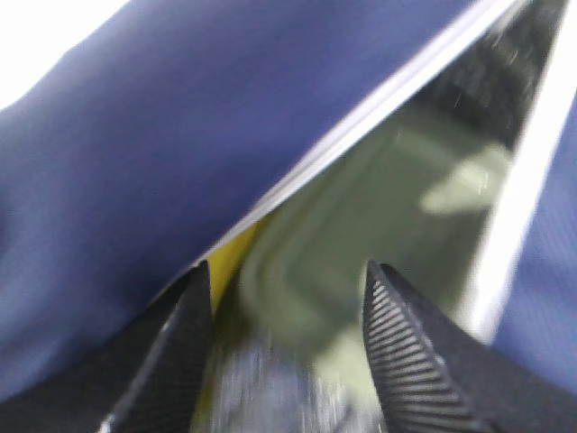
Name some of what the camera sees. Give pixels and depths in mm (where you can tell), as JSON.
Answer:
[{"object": "lunch box", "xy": [343, 262], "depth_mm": 252}, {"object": "banana", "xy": [227, 262]}]

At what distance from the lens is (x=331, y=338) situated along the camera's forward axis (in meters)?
0.236

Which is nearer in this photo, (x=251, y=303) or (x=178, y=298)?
(x=178, y=298)

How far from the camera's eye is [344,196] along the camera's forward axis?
269 mm

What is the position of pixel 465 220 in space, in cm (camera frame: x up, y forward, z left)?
(-1.2, 24.8, -9.8)

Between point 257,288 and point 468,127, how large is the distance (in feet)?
0.524

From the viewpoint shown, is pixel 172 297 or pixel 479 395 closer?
pixel 479 395

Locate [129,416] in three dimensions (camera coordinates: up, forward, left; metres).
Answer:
(-0.030, 0.062, 0.022)

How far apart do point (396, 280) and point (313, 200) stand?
0.550 ft

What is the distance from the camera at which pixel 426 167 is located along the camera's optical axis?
0.874 feet

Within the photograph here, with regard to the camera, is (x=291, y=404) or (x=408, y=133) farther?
(x=408, y=133)

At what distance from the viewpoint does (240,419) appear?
0.227 meters

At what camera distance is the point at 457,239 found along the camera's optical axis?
0.245m

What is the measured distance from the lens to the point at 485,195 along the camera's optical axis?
252mm

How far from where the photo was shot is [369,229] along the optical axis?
0.844 feet

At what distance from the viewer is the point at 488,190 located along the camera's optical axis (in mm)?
252

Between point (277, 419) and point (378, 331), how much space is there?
0.145 meters

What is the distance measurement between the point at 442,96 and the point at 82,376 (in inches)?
10.52
